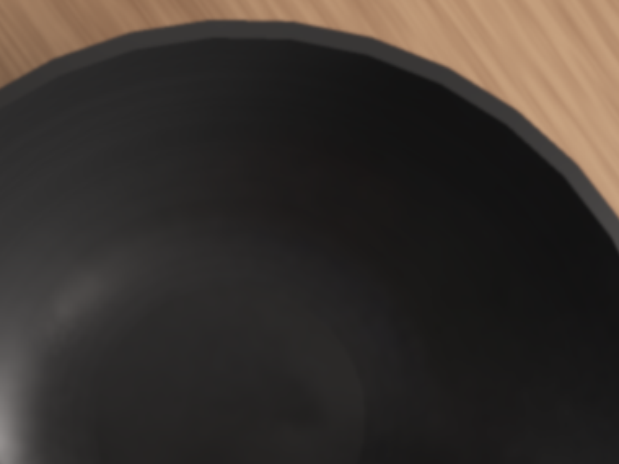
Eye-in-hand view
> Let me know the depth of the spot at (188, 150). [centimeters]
Somewhere near 14.3 centimeters.
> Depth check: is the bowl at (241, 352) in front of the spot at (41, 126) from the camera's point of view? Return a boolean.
False
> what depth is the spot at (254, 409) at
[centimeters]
It's 16.1 centimeters away.
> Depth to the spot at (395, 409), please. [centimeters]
I'd estimate 16.5 centimeters.
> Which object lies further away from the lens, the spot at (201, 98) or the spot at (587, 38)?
Probably the spot at (587, 38).
